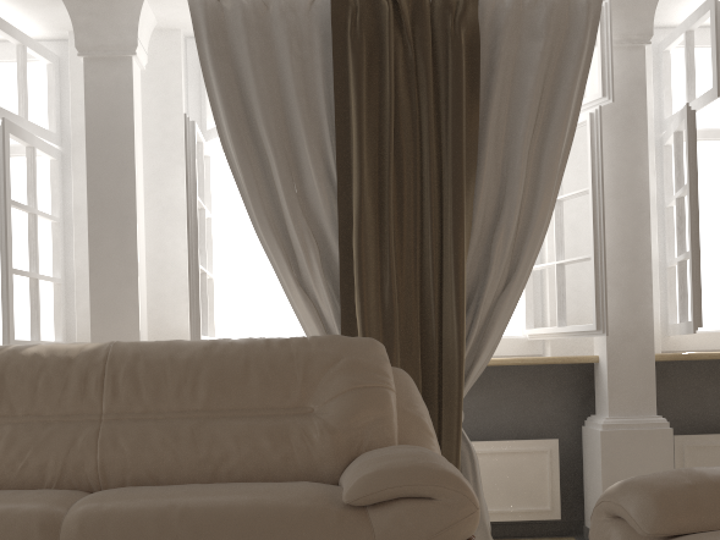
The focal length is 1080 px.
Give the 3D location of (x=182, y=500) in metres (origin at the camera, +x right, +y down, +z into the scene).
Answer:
(-0.45, 0.59, 2.74)

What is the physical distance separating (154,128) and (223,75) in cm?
82

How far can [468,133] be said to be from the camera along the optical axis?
13.4 ft

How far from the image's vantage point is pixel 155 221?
481 centimetres

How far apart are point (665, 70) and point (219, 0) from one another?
2.10 meters

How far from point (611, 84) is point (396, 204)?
1.04 metres

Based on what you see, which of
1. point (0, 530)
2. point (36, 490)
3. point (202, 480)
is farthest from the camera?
point (202, 480)

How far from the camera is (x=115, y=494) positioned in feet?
9.26

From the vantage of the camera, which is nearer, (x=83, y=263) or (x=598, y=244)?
(x=598, y=244)

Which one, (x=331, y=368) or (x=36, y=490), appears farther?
(x=331, y=368)

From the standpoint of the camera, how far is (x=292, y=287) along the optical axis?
4.09 meters

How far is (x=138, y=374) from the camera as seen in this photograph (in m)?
3.31

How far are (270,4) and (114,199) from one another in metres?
1.01

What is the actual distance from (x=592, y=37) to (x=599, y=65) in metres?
0.23

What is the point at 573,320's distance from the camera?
15.9 feet

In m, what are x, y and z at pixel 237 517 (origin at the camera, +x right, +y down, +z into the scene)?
(-0.31, 0.62, 2.67)

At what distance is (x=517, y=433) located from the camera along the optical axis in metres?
4.80

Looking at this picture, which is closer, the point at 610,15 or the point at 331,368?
the point at 331,368

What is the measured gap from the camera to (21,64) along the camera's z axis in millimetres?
4604

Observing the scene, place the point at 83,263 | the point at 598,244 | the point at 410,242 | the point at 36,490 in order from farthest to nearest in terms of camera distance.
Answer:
1. the point at 83,263
2. the point at 598,244
3. the point at 410,242
4. the point at 36,490

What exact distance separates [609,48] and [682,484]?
2596 mm

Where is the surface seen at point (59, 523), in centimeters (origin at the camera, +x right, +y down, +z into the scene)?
(-76, 64, 267)

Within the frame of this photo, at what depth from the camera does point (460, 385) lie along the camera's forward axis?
3.96 metres
